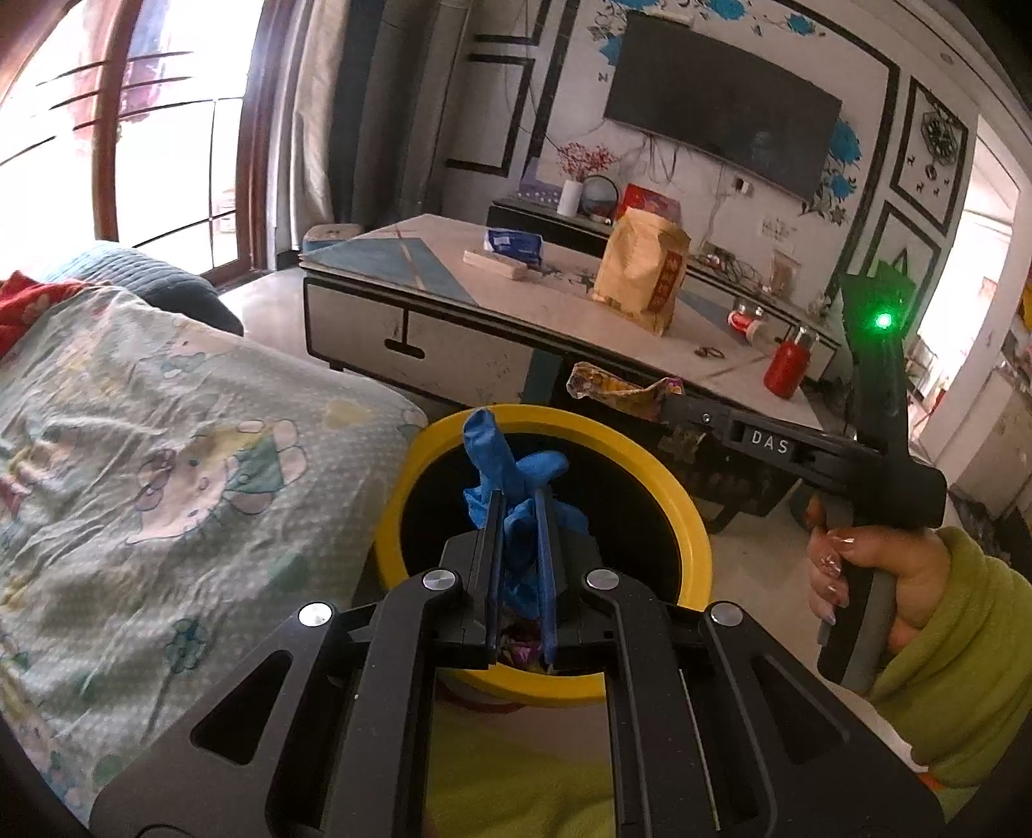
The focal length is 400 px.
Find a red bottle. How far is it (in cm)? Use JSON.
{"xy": [787, 368], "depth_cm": 75.3}
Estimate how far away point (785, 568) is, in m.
0.97
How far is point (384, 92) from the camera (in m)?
1.56
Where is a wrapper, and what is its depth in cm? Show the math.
Pixel: (620, 387)
Edges: (567, 382), (664, 399)
Apparent size = sqrt((664 - 567)^2 + (399 - 382)^2) = 98 px
Actual size ≈ 6.6 cm
Depth = focal length * actual size / apparent size = 400 * 6.6 / 98 = 26.9 cm
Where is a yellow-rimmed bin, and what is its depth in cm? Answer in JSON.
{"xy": [645, 481], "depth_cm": 36.4}
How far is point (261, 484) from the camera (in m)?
0.19
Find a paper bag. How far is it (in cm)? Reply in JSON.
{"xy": [642, 271], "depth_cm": 79.3}
